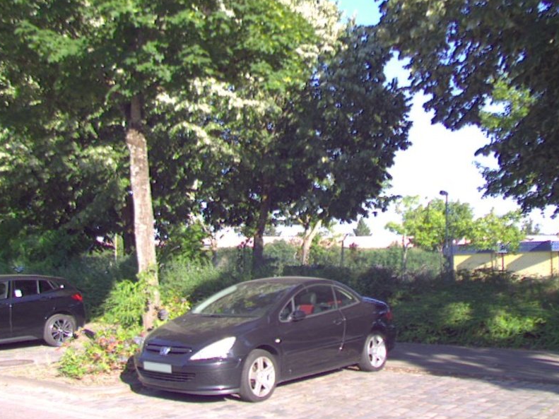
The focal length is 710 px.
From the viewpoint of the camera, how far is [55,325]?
14.9 meters

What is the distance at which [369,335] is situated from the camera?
1021 centimetres

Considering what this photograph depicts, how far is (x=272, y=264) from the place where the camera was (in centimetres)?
1802

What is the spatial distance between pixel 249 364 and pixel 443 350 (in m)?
4.94

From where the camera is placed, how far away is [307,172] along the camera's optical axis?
19.0m

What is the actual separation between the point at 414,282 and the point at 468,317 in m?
2.52

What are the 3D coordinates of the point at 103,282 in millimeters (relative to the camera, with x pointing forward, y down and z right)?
(19341, 1974, -4883)

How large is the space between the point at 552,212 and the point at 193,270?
17021 millimetres

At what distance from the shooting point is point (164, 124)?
69.1 ft

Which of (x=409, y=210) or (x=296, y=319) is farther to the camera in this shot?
(x=409, y=210)

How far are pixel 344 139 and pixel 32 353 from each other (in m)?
10.1

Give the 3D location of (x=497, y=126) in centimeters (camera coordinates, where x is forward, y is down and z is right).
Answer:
(2641, -292, 802)

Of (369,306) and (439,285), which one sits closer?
(369,306)

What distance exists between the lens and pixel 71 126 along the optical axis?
2077 cm

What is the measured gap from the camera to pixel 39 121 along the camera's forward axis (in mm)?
13019

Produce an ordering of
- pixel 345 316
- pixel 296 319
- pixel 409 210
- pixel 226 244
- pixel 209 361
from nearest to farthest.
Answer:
pixel 209 361, pixel 296 319, pixel 345 316, pixel 226 244, pixel 409 210

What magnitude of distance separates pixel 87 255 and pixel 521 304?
14952mm

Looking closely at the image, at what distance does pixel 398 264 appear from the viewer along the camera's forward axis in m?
15.6

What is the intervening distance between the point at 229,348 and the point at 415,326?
5.97 metres

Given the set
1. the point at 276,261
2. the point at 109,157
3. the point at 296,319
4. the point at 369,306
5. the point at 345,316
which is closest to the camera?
the point at 296,319

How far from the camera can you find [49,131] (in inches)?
550

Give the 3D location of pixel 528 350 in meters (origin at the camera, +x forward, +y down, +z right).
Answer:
(11.64, 2.28, 4.12)

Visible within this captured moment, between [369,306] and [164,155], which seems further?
[164,155]
